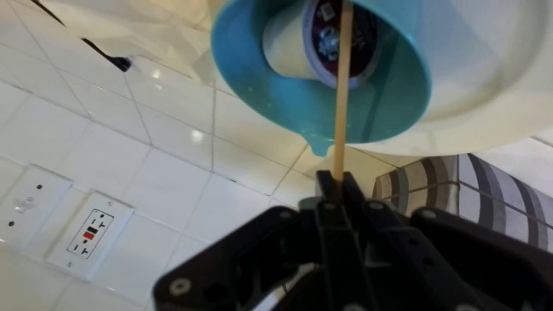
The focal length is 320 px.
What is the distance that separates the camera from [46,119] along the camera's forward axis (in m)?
0.525

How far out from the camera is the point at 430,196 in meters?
0.253

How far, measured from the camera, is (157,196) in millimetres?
513

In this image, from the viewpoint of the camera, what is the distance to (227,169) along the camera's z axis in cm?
51.0

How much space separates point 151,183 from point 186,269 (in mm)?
465

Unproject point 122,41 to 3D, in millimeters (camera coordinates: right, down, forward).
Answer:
(-112, -83, 229)

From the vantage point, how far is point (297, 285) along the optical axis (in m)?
0.089

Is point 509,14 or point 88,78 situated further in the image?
point 88,78

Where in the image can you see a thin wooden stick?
[342,108]

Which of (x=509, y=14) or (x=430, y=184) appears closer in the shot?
(x=509, y=14)

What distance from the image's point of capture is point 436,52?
0.180 metres

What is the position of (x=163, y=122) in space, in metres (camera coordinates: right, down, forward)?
(-0.157, -0.047, 0.438)

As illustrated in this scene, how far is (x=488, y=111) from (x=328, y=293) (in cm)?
17.9

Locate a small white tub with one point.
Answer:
(284, 47)

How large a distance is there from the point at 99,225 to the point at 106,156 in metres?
0.115

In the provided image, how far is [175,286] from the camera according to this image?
0.085 metres

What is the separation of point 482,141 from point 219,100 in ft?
0.766

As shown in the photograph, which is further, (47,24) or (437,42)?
(47,24)

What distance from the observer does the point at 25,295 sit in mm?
427
